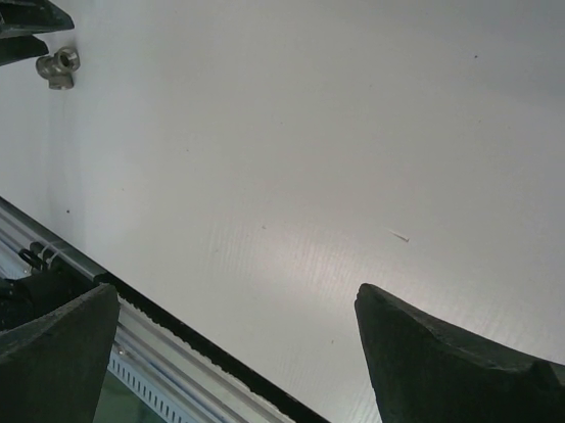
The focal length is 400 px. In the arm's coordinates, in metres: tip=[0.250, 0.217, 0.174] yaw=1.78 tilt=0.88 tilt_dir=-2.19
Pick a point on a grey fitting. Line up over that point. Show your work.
Grey fitting: at (55, 68)
Going straight down, the gripper lands at: (389, 215)
Gap right in the picture ≈ -0.376 m
Gap up in the picture ≈ 0.120 m
Picture right, in the arm's axes = (cos(yaw), sin(yaw)) = (cos(1.78), sin(1.78)) = (-0.208, 0.978)
Picture up, in the arm's axes = (-sin(yaw), cos(yaw)) = (-0.978, -0.208)
Move = gap right × picture right + gap up × picture up = -0.376 × (-0.208, 0.978) + 0.120 × (-0.978, -0.208) = (-0.039, -0.393) m
Target = tip + move = (0.250, 0.217) + (-0.039, -0.393) = (0.211, -0.176) m
Distance to move = √((-0.039)² + (-0.393)²) = 0.395 m
Lined up to begin with (within 0.02 m)? 0.395 ≥ 0.02, so no
